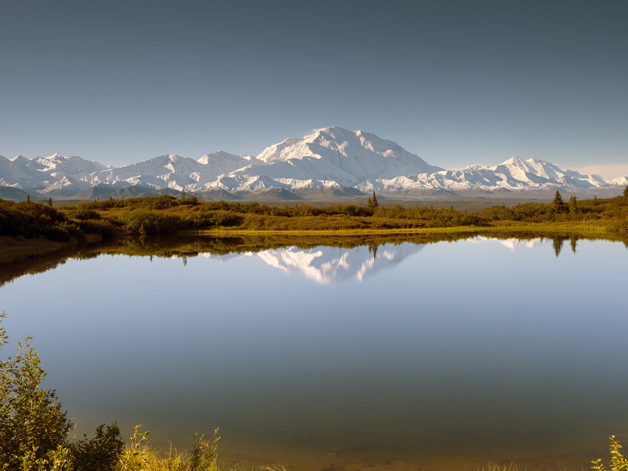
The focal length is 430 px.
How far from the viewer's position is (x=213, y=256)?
45815mm

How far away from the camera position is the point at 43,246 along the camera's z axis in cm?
5184

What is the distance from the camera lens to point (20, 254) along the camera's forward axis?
45.6 meters

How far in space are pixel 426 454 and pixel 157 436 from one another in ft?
16.5

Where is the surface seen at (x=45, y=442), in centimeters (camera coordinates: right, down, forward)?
(-293, 226, 467)

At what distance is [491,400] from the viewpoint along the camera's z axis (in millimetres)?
9680

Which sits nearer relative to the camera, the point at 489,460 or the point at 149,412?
the point at 489,460

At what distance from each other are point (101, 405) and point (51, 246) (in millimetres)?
52145

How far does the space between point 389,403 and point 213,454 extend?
4806mm

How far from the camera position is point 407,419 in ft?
28.7

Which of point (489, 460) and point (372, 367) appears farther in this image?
point (372, 367)

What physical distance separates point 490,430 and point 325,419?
323 centimetres

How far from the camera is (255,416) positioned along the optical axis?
9.05m

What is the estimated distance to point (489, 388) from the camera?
10391 mm

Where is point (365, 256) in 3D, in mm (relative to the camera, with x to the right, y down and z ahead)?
(5371, 2196, 44781)

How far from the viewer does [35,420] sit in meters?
4.62

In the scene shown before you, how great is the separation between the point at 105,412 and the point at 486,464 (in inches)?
304

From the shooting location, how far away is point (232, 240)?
2858 inches

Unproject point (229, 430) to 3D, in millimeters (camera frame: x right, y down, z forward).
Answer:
(-1678, 3858, 8472)

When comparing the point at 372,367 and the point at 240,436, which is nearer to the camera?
the point at 240,436

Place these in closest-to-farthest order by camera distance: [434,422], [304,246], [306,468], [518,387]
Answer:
[306,468] < [434,422] < [518,387] < [304,246]

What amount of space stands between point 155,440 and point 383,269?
2812 centimetres

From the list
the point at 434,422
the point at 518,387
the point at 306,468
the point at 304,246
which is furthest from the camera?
the point at 304,246
